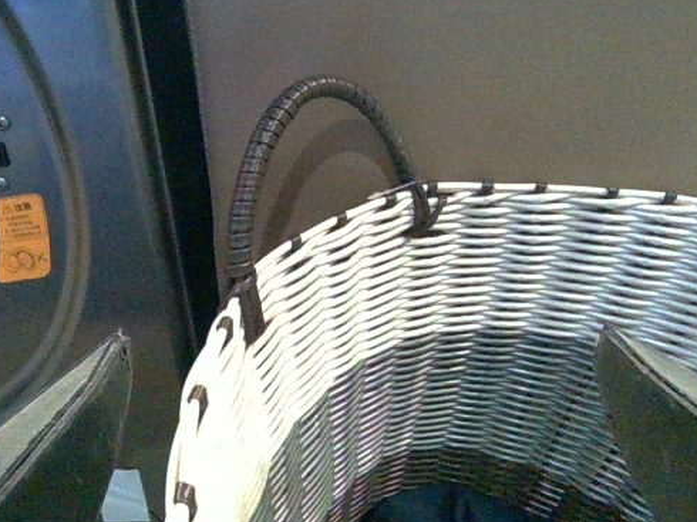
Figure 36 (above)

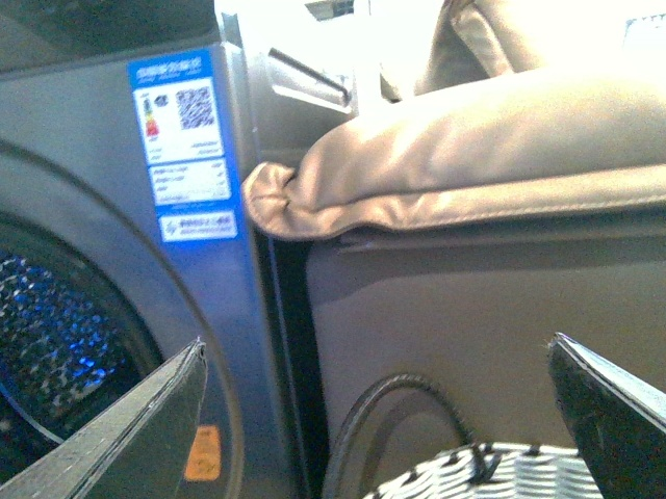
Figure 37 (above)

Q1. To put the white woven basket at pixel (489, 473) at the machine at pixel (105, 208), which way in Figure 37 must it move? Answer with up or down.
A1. up

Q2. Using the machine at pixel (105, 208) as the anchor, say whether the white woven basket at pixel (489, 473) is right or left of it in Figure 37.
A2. right

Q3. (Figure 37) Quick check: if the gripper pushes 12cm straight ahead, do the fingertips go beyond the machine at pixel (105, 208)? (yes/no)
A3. No.

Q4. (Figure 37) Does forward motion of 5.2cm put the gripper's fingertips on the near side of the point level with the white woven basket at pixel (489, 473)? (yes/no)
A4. Yes.

